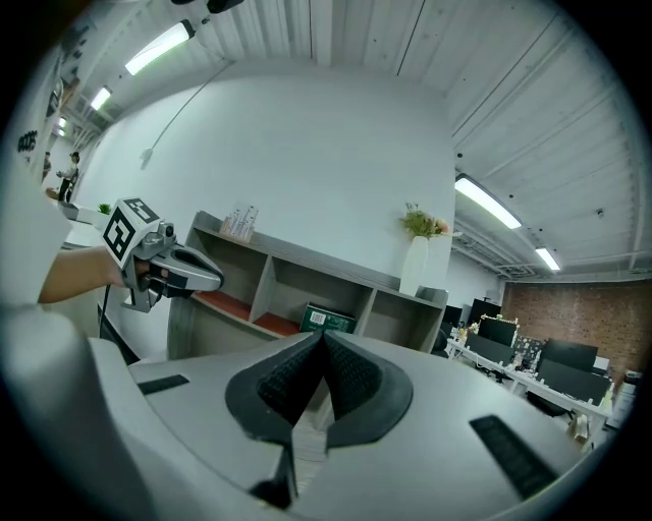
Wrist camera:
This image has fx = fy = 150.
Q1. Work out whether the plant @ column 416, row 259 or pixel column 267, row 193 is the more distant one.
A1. pixel column 267, row 193

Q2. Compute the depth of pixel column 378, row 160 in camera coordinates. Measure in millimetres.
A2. approx. 607 mm

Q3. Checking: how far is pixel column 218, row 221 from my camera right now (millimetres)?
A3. approx. 528 mm

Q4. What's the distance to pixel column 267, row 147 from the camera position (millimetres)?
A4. approx. 596 mm

